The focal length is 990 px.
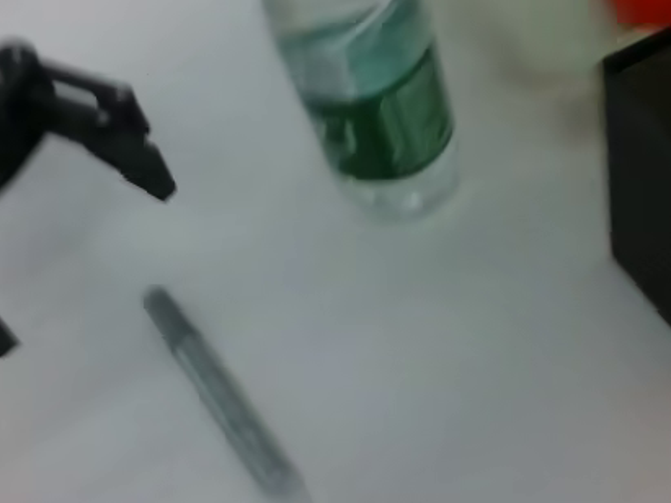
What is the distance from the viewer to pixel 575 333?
1.275 ft

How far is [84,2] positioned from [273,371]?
307 mm

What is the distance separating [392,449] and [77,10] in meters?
0.362

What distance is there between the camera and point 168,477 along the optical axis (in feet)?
1.307

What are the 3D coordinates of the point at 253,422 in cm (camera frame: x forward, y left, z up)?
(39.2, 3.2, -6.8)

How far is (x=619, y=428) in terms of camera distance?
14.22 inches

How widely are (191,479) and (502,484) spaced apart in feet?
0.404

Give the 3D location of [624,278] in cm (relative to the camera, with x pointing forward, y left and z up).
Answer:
(39.8, -11.7, -1.1)

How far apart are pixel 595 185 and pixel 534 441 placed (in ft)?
0.407

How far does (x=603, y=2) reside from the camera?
18.02 inches

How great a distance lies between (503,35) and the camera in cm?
49.3

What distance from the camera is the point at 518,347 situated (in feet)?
1.285

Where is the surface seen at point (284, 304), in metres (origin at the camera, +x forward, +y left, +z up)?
(0.435, 0.022, -0.023)

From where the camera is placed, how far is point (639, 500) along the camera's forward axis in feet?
1.130

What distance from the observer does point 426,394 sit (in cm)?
39.0

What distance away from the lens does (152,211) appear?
49.0 cm

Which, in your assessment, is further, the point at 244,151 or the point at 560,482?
the point at 244,151

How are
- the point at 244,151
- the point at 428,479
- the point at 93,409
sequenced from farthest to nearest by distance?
1. the point at 244,151
2. the point at 93,409
3. the point at 428,479

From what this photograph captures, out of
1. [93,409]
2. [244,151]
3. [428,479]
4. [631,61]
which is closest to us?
[631,61]

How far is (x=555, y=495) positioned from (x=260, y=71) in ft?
0.927

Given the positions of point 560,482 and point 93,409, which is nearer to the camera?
point 560,482

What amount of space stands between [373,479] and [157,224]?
17.9cm

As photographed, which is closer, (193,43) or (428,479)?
(428,479)
